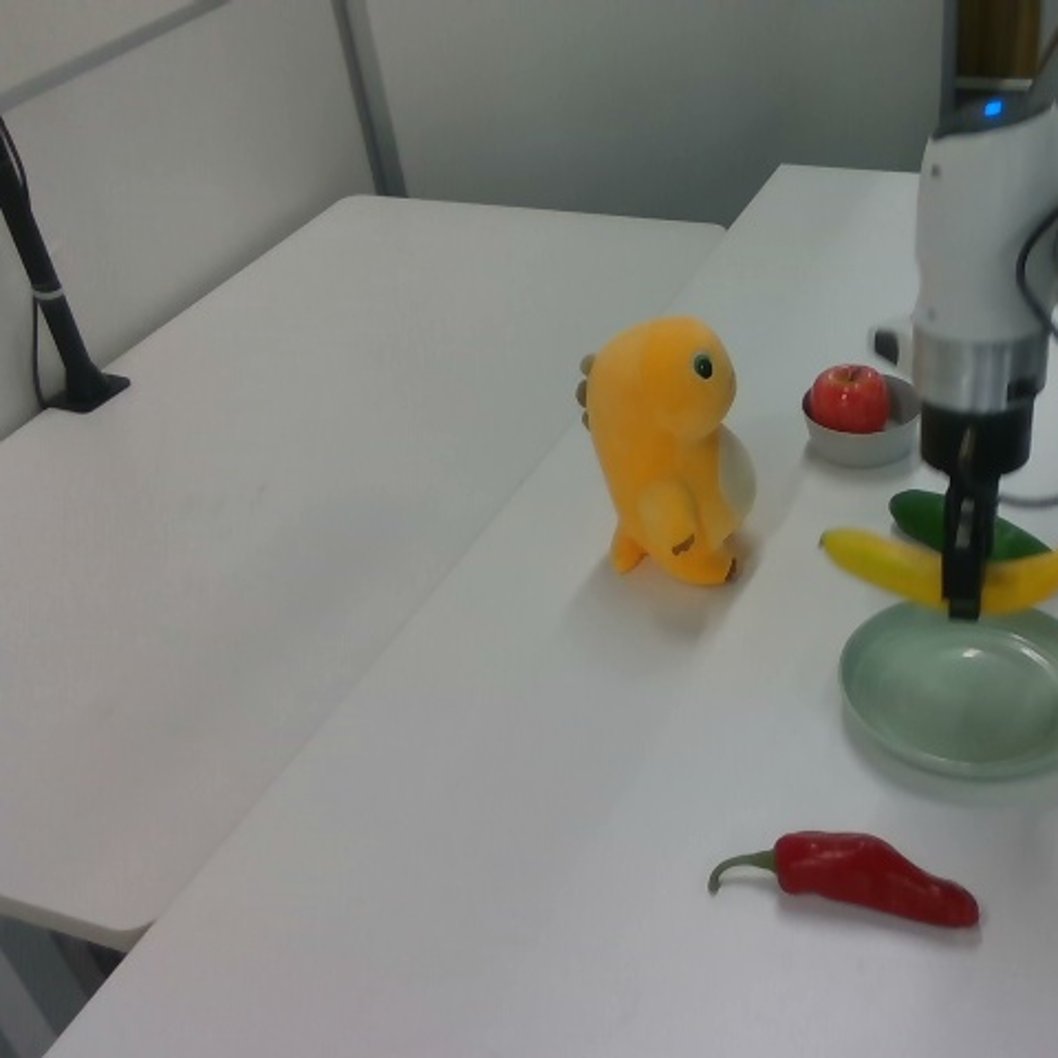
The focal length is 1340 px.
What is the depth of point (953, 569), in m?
0.931
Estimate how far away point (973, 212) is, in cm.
79.4
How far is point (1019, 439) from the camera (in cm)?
88.5
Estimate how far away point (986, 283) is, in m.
0.816
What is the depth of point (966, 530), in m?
0.891
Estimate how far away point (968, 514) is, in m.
0.897
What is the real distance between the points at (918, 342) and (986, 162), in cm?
13.1
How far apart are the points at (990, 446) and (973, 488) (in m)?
0.033
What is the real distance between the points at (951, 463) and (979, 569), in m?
0.076
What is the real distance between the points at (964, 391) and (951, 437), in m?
0.040
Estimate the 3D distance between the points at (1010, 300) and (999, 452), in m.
0.108
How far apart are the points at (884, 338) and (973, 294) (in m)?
0.107
